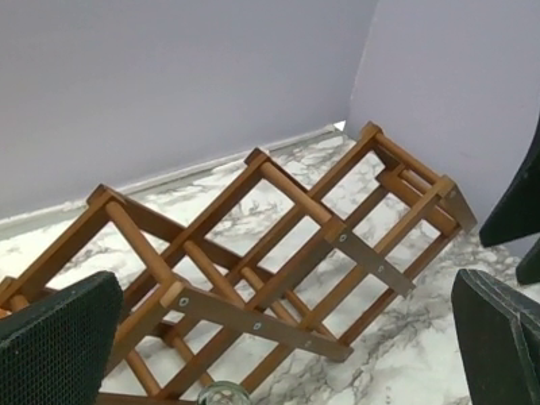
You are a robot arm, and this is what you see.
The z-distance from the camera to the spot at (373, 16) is 102.7 cm.
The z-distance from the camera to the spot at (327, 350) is 62.3 cm.
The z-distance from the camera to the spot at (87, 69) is 72.3 cm.
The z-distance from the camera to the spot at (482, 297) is 12.4 cm.
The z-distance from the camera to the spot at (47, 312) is 11.3 cm.
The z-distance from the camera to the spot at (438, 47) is 95.3 cm.
